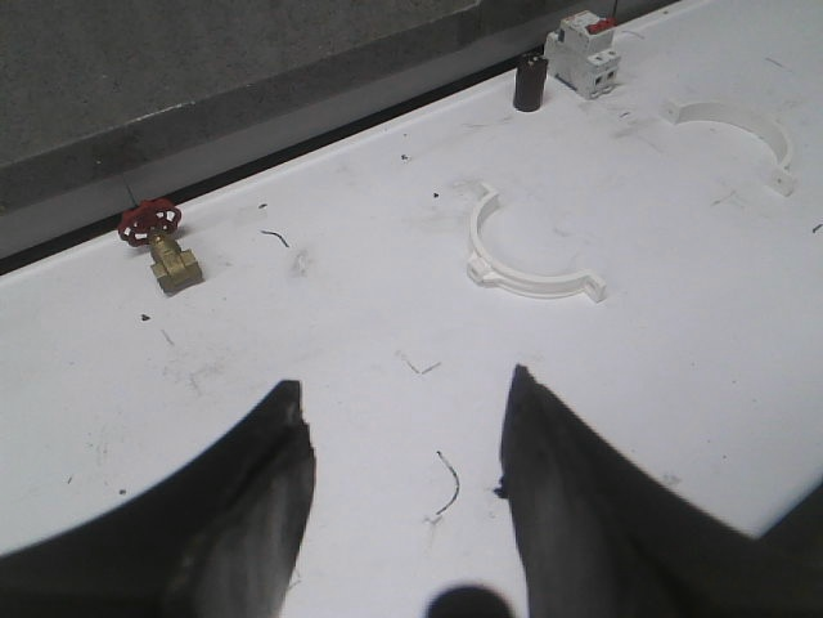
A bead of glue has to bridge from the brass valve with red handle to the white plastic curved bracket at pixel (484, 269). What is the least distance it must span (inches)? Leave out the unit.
8.4
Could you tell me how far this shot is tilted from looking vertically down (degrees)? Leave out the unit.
38
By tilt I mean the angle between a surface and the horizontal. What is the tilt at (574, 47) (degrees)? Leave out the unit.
88
